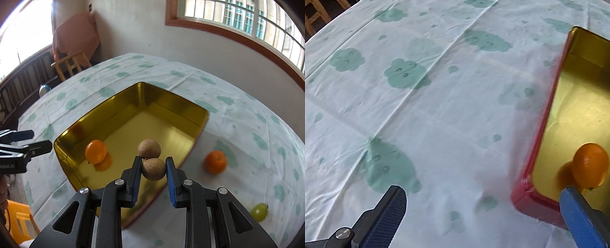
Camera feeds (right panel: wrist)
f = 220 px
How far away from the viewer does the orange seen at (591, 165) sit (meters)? about 0.149 m
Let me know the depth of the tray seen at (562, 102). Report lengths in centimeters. about 22.2 cm
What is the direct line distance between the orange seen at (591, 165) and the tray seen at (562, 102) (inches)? about 3.7 in
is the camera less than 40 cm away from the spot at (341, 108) yes
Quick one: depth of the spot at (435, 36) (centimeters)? about 28.8 cm
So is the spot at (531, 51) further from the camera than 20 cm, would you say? yes
